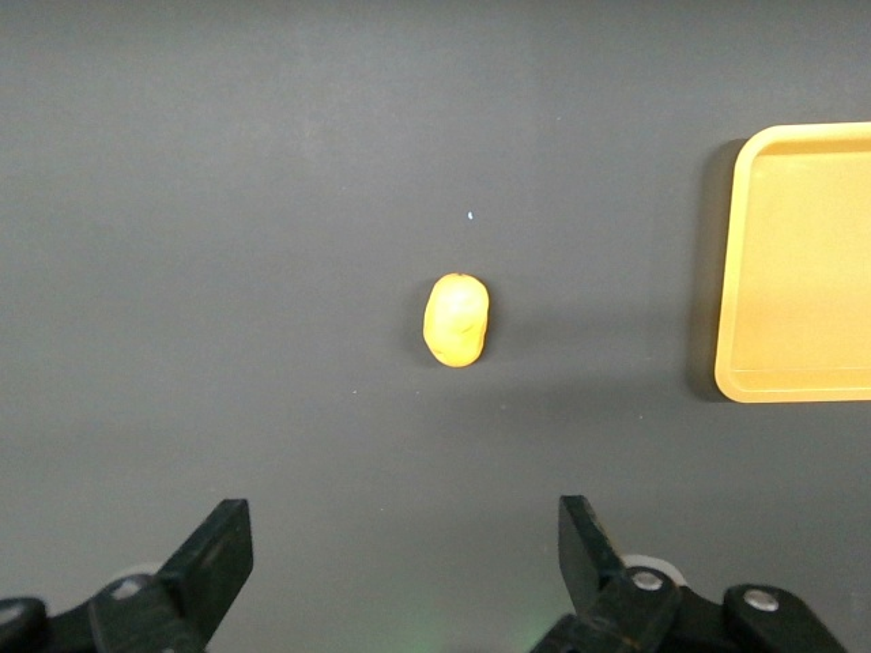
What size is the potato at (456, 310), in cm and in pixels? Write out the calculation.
True size ≈ 8.8 cm
Edges: (449, 365), (461, 274)
Apparent size = √((461 - 449)² + (365 - 274)²) = 92 px
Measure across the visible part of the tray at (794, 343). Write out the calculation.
True size ≈ 26.6 cm
Edges: (792, 125), (792, 400)
Apparent size = 400 - 125 = 275 px
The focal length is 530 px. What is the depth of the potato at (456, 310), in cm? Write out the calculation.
Distance from the camera = focal length × true size / apparent size = 530 × 8.8 / 92 = 50.7 cm
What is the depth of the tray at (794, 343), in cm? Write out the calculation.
Distance from the camera = focal length × true size / apparent size = 530 × 26.6 / 275 = 51.3 cm
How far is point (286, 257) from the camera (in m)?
0.534
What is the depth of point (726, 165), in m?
0.499
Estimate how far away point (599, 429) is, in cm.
57.2
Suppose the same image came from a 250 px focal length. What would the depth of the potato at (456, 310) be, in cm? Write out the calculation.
Distance from the camera = focal length × true size / apparent size = 250 × 8.8 / 92 = 23.9 cm
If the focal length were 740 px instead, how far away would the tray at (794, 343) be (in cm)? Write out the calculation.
Distance from the camera = focal length × true size / apparent size = 740 × 26.6 / 275 = 71.6 cm
